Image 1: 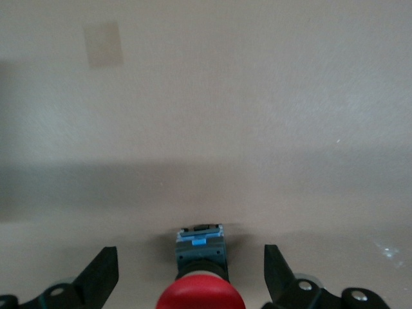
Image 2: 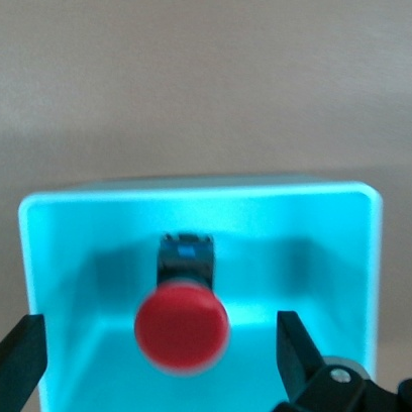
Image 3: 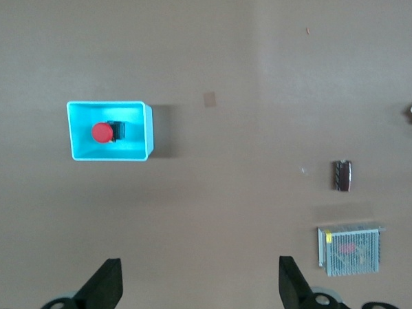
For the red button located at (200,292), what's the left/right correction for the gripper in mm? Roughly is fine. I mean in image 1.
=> 7 mm right.
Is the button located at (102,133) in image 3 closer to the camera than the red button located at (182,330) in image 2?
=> No.
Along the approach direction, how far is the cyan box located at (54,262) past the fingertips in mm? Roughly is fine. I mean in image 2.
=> Approx. 19 mm.
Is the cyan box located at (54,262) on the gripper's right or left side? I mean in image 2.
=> Left.
